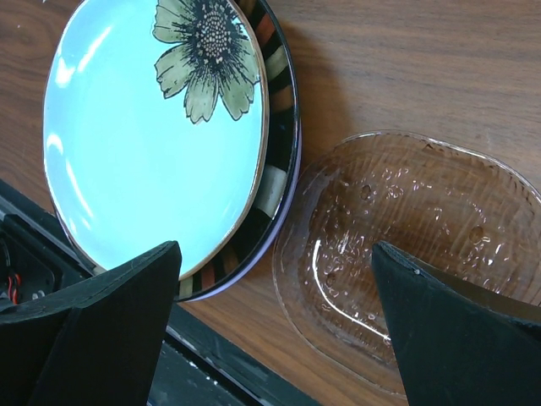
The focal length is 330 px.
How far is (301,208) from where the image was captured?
22.9cm

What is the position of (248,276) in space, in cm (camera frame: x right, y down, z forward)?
(-2.2, 5.2, 25.5)

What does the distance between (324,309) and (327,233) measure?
51mm

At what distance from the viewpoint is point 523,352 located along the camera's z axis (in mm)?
57

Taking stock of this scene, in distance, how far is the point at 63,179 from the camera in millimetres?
249

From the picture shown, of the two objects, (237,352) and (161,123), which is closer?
(161,123)

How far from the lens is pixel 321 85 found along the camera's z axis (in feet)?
0.722

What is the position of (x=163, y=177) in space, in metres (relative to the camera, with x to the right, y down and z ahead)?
(-0.075, -0.021, 0.220)

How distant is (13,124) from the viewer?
393mm

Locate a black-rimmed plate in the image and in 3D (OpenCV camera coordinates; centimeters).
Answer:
[275,181], at (-0.1, -1.4, 17.7)

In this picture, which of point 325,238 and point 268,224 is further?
point 325,238

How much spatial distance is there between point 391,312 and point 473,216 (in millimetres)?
95

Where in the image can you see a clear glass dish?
(414, 254)

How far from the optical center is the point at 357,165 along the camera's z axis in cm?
21.1

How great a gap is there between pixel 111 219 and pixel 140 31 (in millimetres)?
130

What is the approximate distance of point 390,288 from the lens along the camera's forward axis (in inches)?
4.97

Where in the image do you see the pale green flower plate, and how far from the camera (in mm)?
[152, 127], 223 mm

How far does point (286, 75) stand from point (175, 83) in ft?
0.273

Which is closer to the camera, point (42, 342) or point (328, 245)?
point (42, 342)

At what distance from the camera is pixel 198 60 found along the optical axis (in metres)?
0.203
